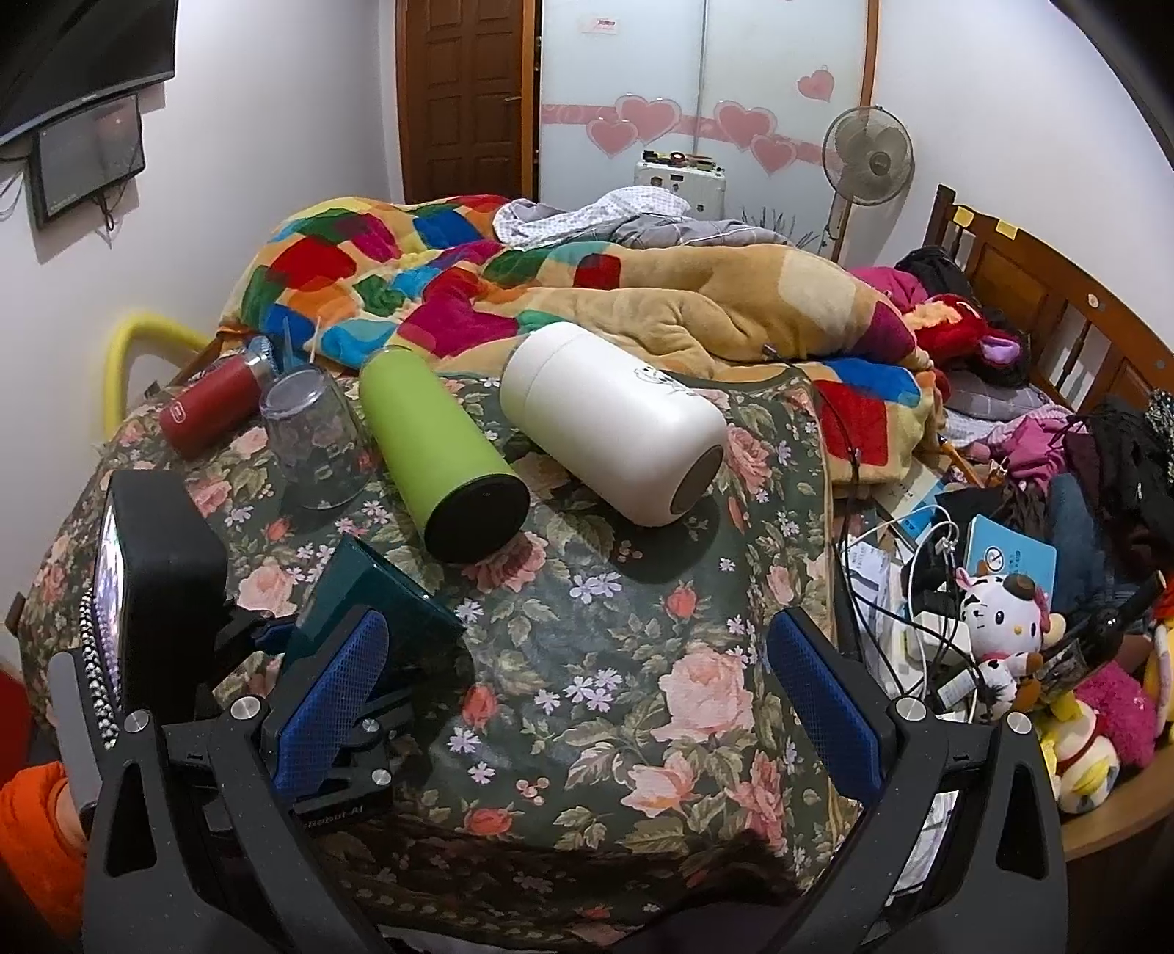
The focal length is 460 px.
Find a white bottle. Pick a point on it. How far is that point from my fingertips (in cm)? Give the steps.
Where the fingertips would meet: pixel (576, 611), depth: about 12.9 cm
White bottle: pixel (642, 439), depth: about 22.8 cm
Forward = object depth - fingertip depth = 22.8 - 12.9 = 9.9 cm
Right of the fingertips: about 3.4 cm
Down from the fingertips: about -6.0 cm
Distance = sqrt(forward^2 + right^2 + down^2) = sqrt(9.9^2 + 3.4^2 + (-6.0)^2) = 12.1 cm
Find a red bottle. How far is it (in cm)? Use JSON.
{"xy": [226, 395], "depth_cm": 32.0}
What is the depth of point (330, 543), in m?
0.267
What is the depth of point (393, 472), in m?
0.260
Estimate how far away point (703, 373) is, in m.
0.539
